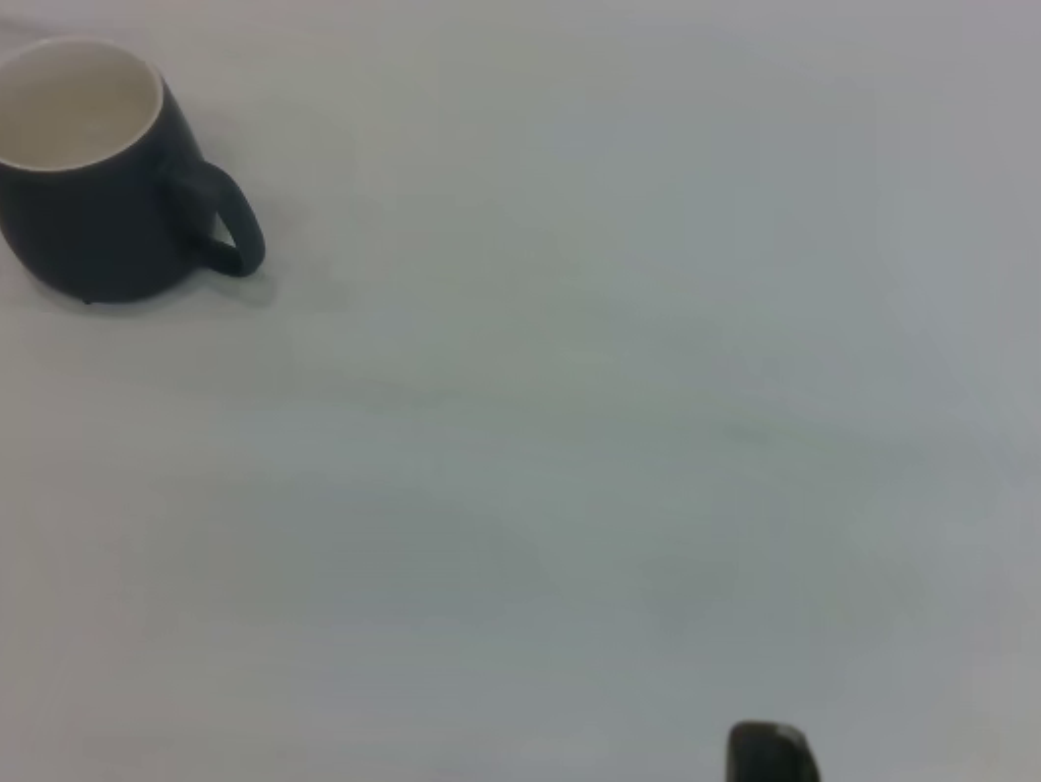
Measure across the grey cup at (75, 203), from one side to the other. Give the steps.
Actual span ≈ 9.5 cm
Edges: (13, 247), (187, 126)
Apparent span = √((187 - 13)² + (247 - 126)²) = 212 px
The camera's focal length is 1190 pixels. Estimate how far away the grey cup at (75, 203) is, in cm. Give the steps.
Distance = focal length × actual span / apparent span = 1190 × 9.5 / 212 = 53.3 cm
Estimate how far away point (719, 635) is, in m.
0.496
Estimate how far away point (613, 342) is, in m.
0.566
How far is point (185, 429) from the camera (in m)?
0.534
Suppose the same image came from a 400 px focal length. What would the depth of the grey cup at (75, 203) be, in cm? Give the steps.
Distance = focal length × actual span / apparent span = 400 × 9.5 / 212 = 17.9 cm
